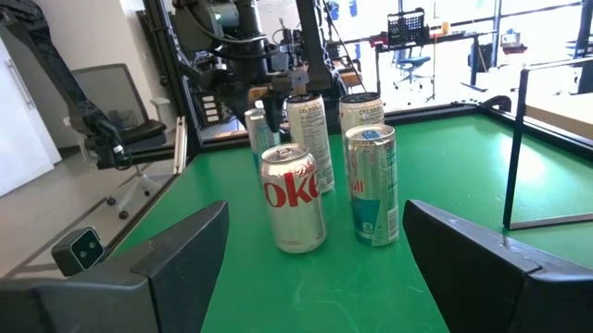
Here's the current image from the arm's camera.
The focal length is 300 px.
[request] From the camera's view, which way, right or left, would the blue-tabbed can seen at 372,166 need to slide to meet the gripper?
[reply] left
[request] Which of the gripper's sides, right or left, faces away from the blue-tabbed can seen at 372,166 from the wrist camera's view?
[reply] left
